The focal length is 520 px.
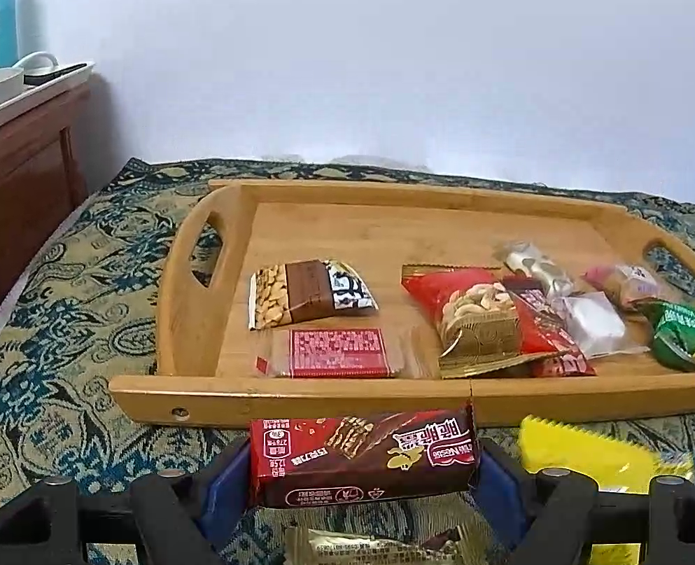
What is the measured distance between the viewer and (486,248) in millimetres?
377

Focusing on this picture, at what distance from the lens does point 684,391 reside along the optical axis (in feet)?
0.745

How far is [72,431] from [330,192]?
277mm

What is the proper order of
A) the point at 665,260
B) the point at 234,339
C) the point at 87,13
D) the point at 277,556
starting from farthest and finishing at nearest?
the point at 87,13
the point at 665,260
the point at 234,339
the point at 277,556

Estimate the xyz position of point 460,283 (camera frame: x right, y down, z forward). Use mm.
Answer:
(58, 0, 263)

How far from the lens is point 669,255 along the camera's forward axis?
0.389 metres

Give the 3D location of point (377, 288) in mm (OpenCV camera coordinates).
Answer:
(18, 4, 320)

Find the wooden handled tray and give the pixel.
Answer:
(438, 399)

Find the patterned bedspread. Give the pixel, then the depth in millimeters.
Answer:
[40, 329], 297 millimeters

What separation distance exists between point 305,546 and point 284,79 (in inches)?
20.60

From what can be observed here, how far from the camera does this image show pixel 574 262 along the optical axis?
1.218 ft

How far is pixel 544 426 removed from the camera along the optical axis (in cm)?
16.5

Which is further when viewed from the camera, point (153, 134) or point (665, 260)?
point (153, 134)

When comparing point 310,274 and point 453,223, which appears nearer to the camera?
point 310,274

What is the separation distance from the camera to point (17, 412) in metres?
0.236

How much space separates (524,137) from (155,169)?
447 millimetres

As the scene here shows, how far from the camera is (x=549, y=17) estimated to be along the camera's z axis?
1.757 ft

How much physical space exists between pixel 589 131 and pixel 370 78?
29.2 centimetres

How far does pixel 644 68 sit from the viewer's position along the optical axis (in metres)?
0.565
